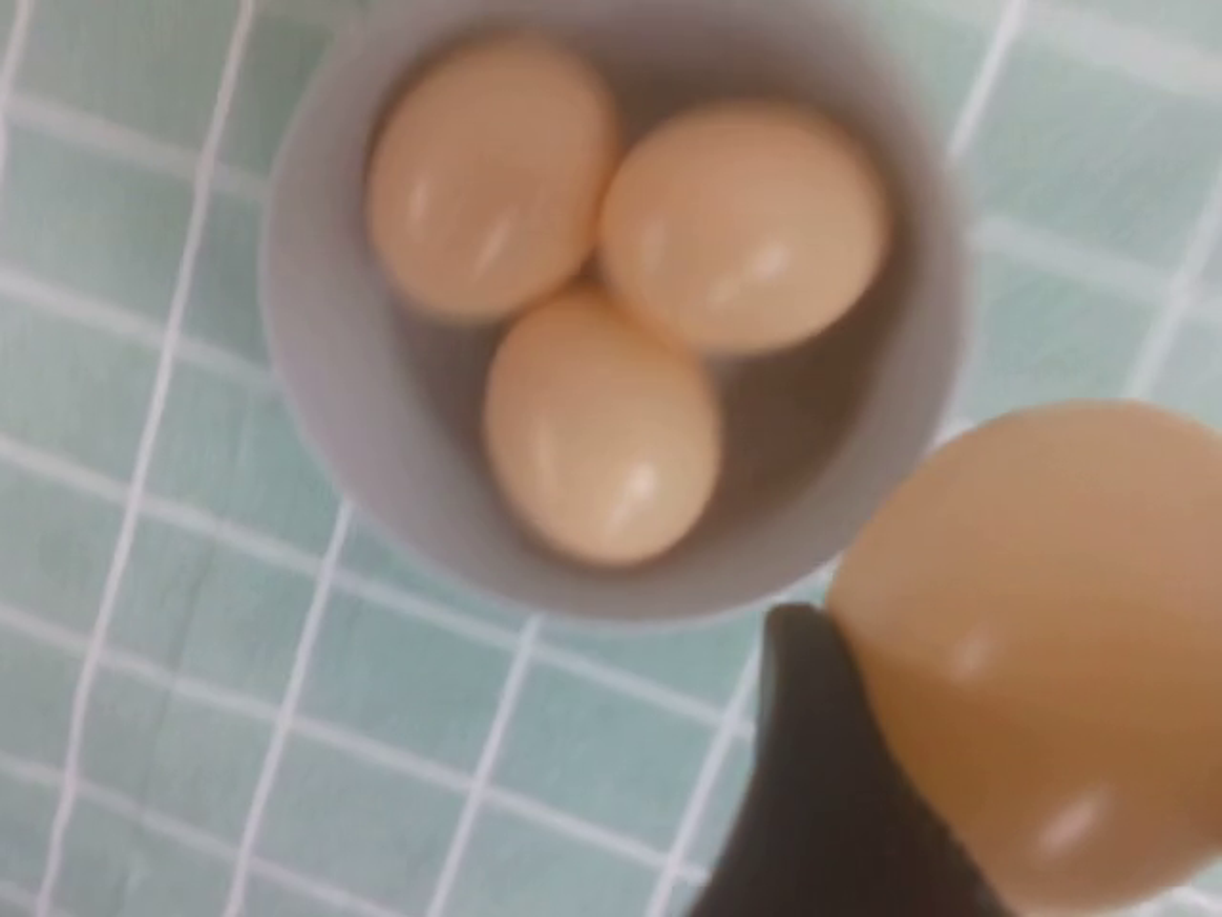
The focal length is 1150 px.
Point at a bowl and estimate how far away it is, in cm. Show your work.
Pixel: (316, 287)
Opposite edges: (262, 310), (965, 310)
Span in the image = 965 - 262 = 703 px
Real span ≈ 12.6 cm
Depth = focal length · real span / span in the image = 1150 · 12.6 / 703 = 20.6 cm
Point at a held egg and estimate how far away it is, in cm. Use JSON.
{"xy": [1049, 633], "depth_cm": 10.1}
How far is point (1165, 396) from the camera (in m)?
0.228
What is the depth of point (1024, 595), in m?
0.103
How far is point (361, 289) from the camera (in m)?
0.227
